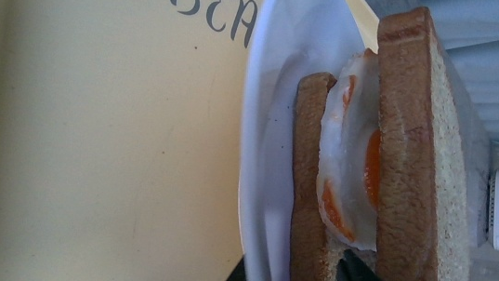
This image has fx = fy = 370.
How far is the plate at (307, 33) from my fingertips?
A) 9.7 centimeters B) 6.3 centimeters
A
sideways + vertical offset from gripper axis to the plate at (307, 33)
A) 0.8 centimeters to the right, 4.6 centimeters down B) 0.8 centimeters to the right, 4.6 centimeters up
B
